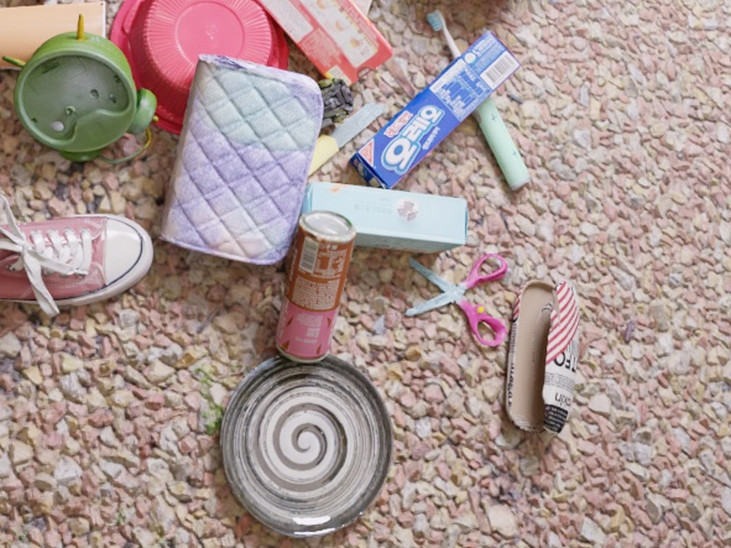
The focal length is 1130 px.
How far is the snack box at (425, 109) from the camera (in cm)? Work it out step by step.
Edges: (365, 181), (506, 47)
Actual size across the line of sight: about 21.0 cm
Size in pixels = sqrt((506 - 365)^2 + (181 - 47)^2) = 195 px
Depth = focal length * actual size / size in pixels = 1130 * 21.0 / 195 = 121.7 cm
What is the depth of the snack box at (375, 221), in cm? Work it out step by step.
Edges: (301, 211), (467, 228)
Actual size across the line of sight: about 17.4 cm
Size in pixels = sqrt((467 - 301)^2 + (228 - 211)^2) = 167 px
Depth = focal length * actual size / size in pixels = 1130 * 17.4 / 167 = 117.7 cm
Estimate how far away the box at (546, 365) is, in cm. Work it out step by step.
Edges: (547, 282), (535, 432)
Actual size across the line of sight: about 16.1 cm
Size in pixels = sqrt((547 - 535)^2 + (432 - 282)^2) = 150 px
Depth = focal length * actual size / size in pixels = 1130 * 16.1 / 150 = 121.3 cm
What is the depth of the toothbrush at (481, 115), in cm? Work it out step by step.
Edges: (436, 10), (522, 187)
Actual size across the line of sight: about 22.2 cm
Size in pixels = sqrt((522 - 436)^2 + (187 - 10)^2) = 197 px
Depth = focal length * actual size / size in pixels = 1130 * 22.2 / 197 = 127.3 cm
